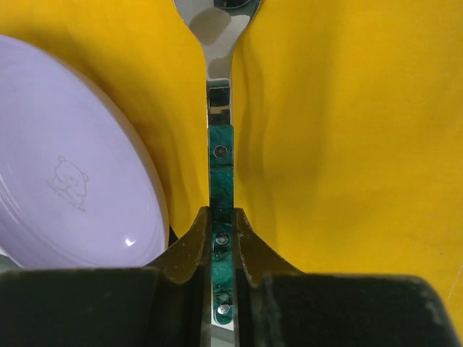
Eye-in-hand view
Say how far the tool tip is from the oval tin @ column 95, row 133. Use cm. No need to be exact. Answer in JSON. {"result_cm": null}
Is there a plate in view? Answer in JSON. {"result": true}
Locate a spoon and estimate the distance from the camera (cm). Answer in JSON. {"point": [220, 162], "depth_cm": 13}
